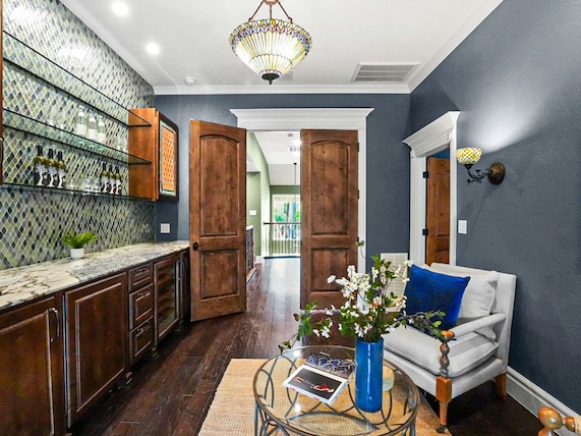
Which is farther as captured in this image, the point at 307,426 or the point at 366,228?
the point at 366,228

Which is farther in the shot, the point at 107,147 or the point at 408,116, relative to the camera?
the point at 408,116

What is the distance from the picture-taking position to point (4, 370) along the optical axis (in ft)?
4.61

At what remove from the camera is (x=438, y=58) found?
11.3 feet

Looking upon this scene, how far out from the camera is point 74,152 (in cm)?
272

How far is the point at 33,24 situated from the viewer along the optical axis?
7.54 ft

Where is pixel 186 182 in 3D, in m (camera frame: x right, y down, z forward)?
(-1.41, -0.48, 4.29)

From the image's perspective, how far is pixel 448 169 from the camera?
4.27m

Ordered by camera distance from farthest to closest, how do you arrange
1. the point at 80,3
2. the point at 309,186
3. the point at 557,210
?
the point at 309,186
the point at 80,3
the point at 557,210

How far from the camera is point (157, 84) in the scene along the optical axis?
4.18 m

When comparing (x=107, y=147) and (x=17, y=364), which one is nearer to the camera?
(x=17, y=364)

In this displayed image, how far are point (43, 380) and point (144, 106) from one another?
339 cm

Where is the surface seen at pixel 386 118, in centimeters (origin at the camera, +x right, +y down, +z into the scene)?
(129, -134, 431)

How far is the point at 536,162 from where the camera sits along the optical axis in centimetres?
216

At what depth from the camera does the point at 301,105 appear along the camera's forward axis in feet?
14.1

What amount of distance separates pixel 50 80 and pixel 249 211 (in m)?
6.24

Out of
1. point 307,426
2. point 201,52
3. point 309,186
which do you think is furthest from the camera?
point 309,186

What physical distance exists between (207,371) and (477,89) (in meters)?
3.34

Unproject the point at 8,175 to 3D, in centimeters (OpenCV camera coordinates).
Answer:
(-189, -28, 210)

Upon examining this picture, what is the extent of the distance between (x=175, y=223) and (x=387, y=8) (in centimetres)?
342

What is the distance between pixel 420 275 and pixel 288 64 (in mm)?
1838

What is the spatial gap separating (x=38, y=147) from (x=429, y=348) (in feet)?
10.1

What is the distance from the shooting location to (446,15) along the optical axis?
9.23ft
